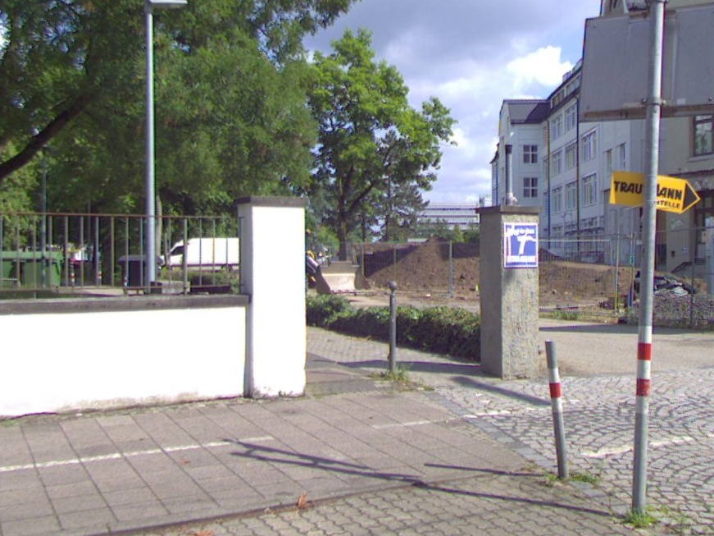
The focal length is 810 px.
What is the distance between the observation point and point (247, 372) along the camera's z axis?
801cm

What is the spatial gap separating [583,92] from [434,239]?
1005 inches

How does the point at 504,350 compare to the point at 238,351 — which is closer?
the point at 238,351

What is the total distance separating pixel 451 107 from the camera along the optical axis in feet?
128

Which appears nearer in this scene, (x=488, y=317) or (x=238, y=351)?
(x=238, y=351)

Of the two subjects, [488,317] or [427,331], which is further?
[427,331]

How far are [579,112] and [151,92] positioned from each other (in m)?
7.16

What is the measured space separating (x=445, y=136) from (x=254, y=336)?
105 ft

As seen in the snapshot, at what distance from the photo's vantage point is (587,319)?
18.3 m

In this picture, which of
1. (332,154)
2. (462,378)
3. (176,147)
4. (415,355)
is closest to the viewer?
(462,378)

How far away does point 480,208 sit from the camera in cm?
962

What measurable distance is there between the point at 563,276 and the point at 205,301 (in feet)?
87.3

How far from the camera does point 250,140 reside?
14.0 m

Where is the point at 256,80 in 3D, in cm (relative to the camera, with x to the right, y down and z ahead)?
(-168, -302, 1366)

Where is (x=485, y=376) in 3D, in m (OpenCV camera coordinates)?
(1.47, 1.18, 9.25)

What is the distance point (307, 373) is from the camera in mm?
8924

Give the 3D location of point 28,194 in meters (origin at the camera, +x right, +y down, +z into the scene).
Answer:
(-21.62, -4.68, 53.83)

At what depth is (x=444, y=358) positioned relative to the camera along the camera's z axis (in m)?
10.4

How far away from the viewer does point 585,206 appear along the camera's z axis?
7814 centimetres

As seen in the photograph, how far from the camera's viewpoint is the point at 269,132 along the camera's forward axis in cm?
1592

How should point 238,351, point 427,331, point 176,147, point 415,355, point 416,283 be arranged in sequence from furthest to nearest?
1. point 416,283
2. point 176,147
3. point 427,331
4. point 415,355
5. point 238,351

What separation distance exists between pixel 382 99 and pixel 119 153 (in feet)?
60.5

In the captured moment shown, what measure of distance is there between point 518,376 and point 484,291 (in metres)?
1.03
